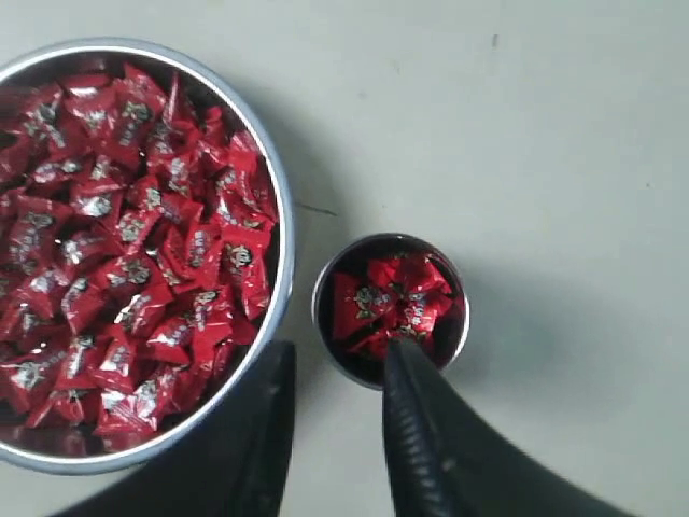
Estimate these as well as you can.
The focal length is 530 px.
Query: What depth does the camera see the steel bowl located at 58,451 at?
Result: 27.8 cm
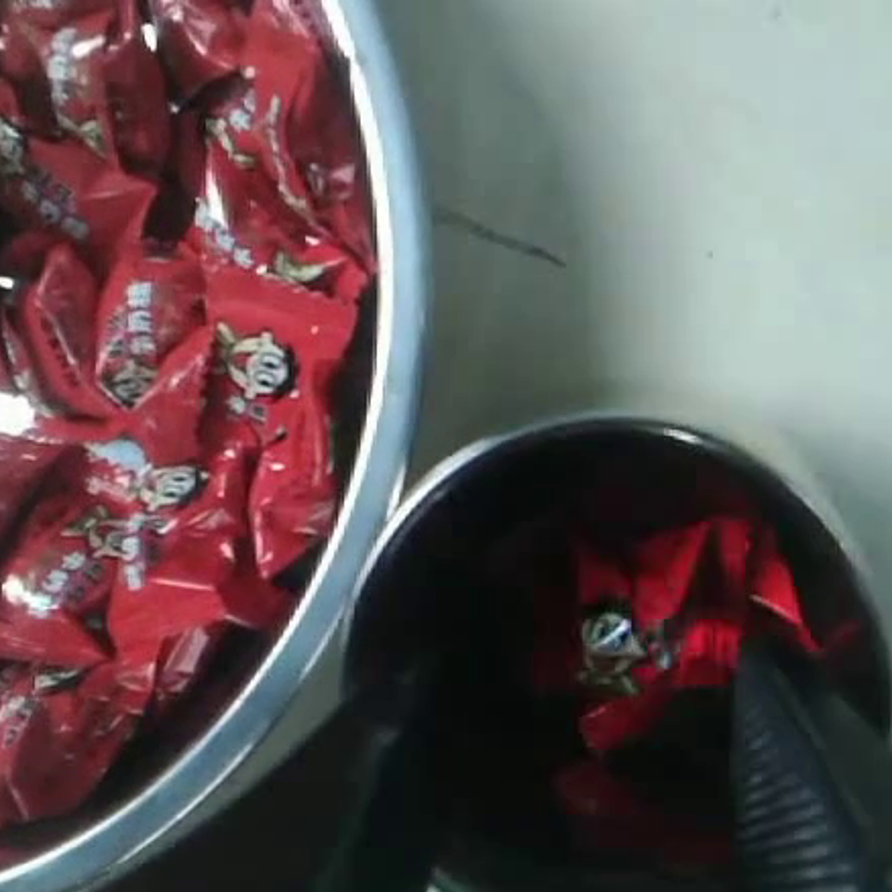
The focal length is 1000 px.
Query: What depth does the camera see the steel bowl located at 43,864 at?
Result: 17.1 cm
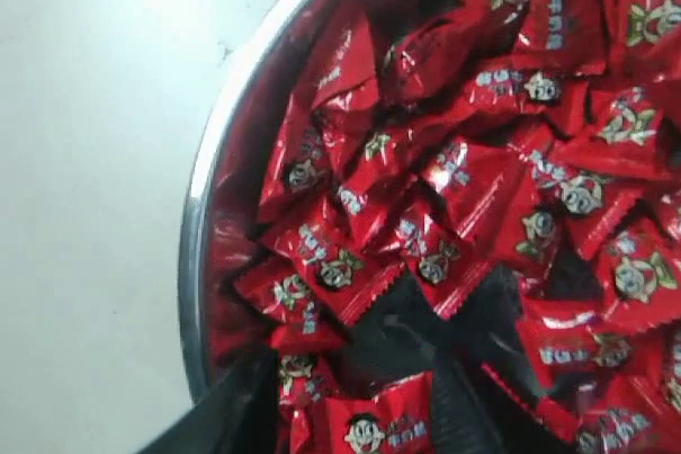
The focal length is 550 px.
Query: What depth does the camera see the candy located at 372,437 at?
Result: 17.3 cm
